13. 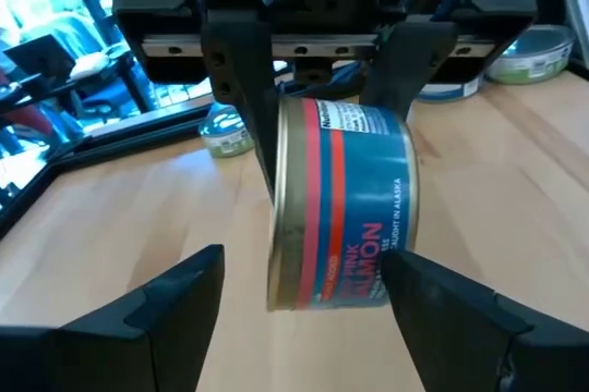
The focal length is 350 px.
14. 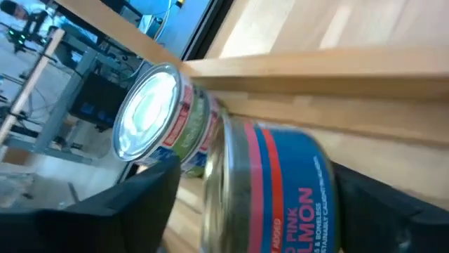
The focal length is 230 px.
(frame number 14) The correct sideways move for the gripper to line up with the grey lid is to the left.
